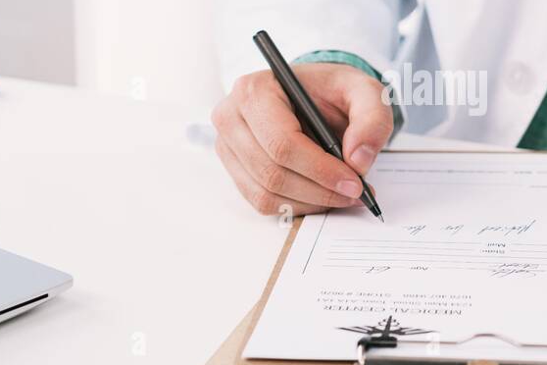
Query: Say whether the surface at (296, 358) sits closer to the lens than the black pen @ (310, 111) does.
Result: Yes.
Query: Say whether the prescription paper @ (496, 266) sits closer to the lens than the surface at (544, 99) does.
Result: Yes.
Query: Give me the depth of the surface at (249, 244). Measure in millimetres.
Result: Roughly 937 mm from the viewpoint.
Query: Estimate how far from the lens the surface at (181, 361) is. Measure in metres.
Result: Looks like 0.818 m.
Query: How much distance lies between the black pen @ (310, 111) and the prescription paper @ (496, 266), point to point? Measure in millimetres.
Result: About 174 mm apart.
